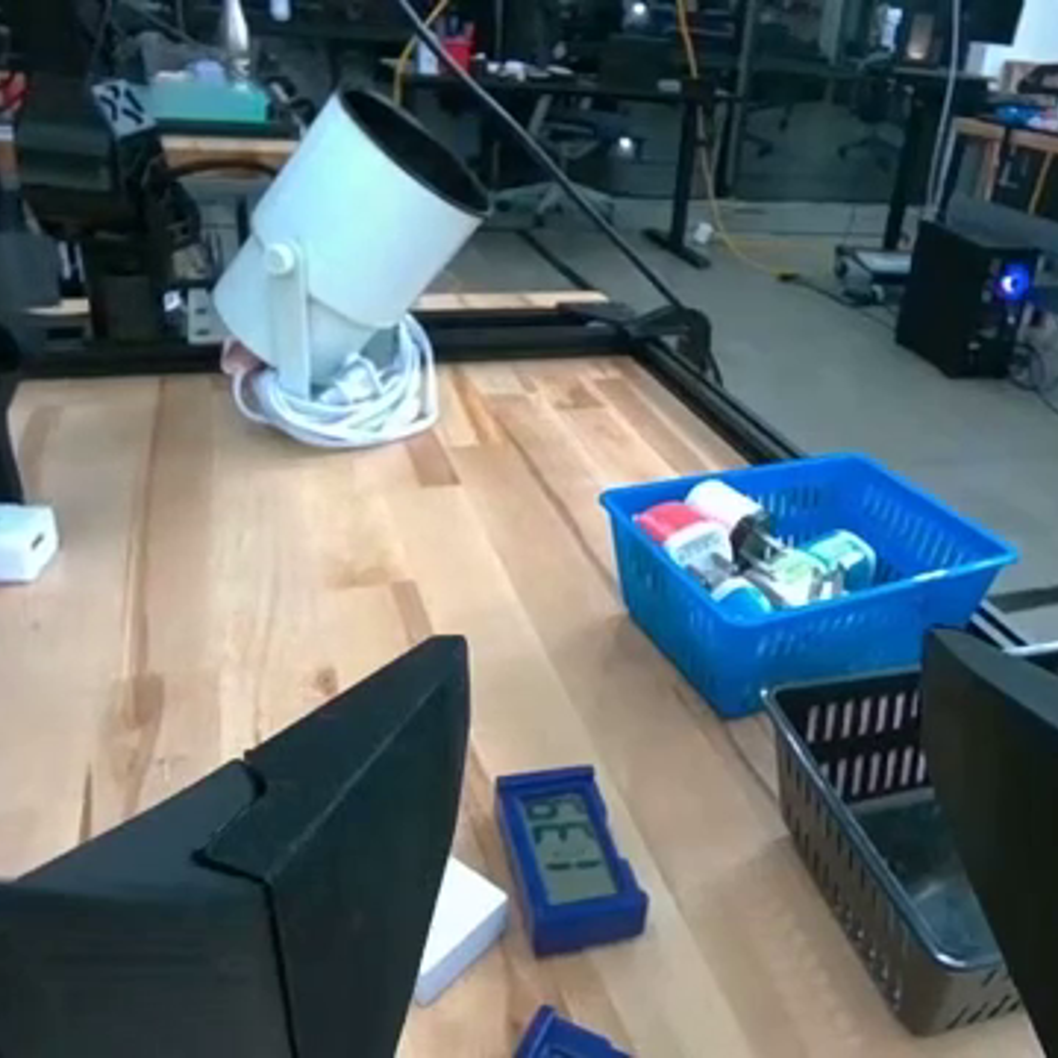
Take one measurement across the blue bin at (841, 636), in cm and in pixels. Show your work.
Real size ≈ 16.2 cm
Edge pixels: (629, 613), (987, 532)
Size in the image = √((987 − 629)² + (613 − 532)²) = 367 px
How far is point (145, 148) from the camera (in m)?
0.597
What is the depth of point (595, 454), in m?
0.615
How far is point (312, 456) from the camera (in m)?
0.579
